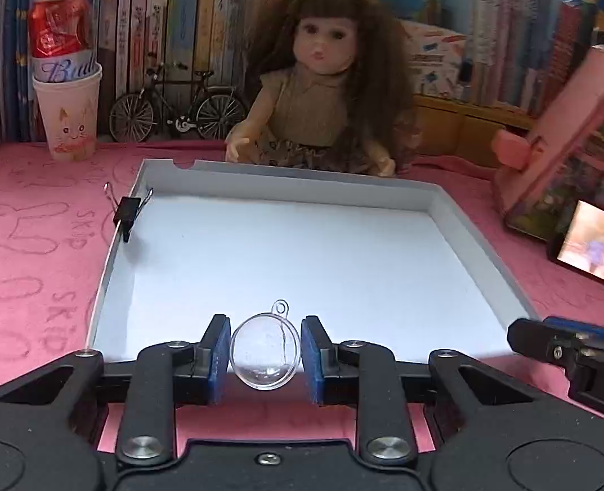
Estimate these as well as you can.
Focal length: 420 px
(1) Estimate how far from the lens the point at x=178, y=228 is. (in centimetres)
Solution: I'd say 33.5 cm.
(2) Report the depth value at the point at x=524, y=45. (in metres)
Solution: 0.554 m.
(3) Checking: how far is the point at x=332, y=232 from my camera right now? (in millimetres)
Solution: Estimated at 376 mm.
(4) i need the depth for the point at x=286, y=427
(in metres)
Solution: I'd estimate 0.213 m.
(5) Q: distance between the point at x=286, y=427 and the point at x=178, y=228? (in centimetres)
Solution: It's about 19.0 cm.
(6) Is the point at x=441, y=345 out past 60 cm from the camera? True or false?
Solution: False
